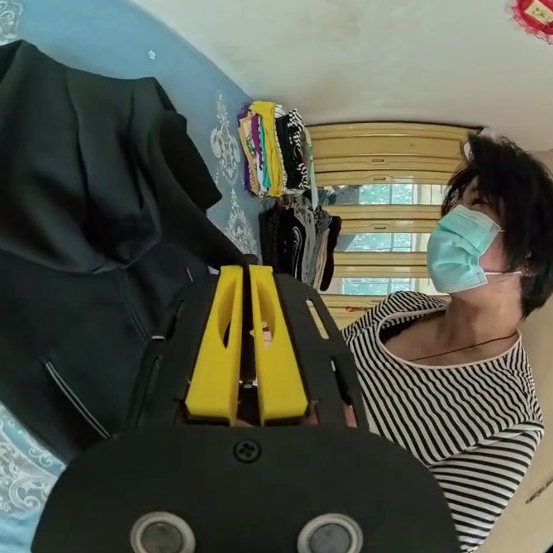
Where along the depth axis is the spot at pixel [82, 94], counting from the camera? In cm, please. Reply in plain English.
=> The spot at pixel [82, 94] sits 18.5 cm from the camera.
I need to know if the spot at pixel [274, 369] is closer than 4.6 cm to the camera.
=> no
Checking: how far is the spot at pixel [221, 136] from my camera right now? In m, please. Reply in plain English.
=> The spot at pixel [221, 136] has a depth from the camera of 0.701 m.
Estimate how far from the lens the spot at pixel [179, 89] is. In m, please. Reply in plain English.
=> The distance from the camera to the spot at pixel [179, 89] is 0.457 m.
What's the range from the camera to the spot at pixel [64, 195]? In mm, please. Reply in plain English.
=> From where the picture was taken, the spot at pixel [64, 195] is about 213 mm away.
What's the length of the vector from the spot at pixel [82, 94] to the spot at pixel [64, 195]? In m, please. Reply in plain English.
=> Measured in 3D, the distance from the spot at pixel [82, 94] to the spot at pixel [64, 195] is 0.149 m.
